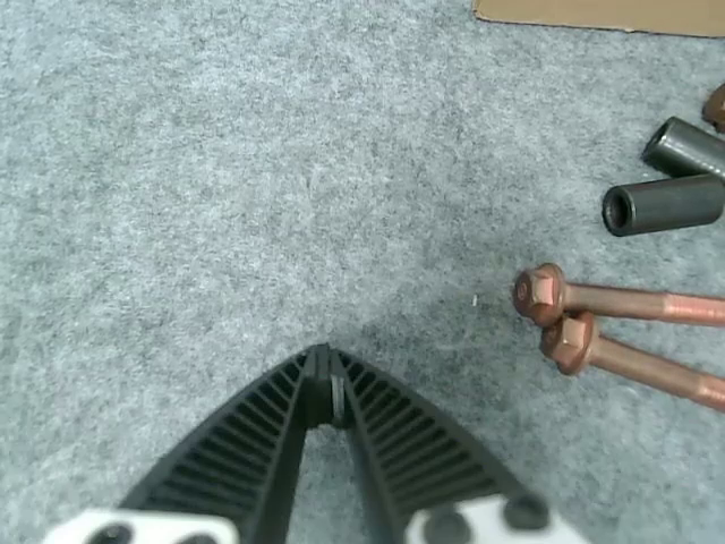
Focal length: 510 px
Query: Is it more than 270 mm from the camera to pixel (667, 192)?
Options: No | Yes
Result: No
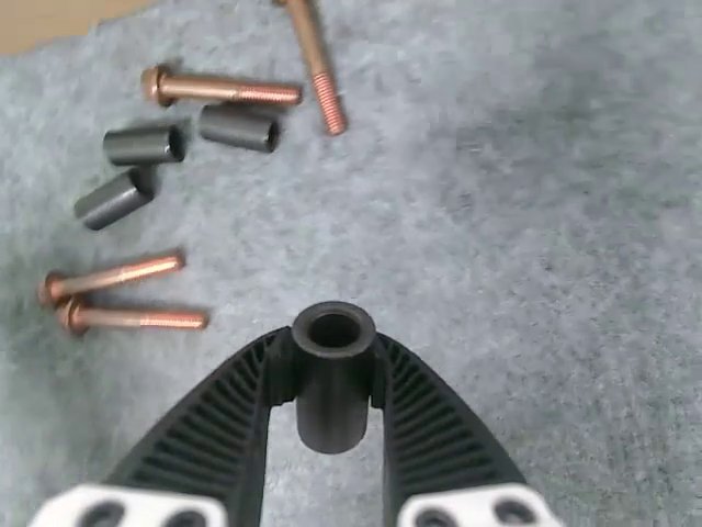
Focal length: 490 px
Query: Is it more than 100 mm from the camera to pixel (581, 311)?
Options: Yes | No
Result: Yes
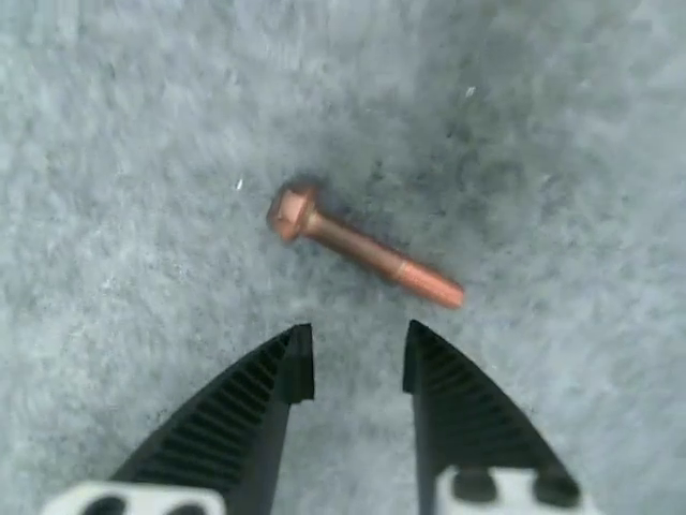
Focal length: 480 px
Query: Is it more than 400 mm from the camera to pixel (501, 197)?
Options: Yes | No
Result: No
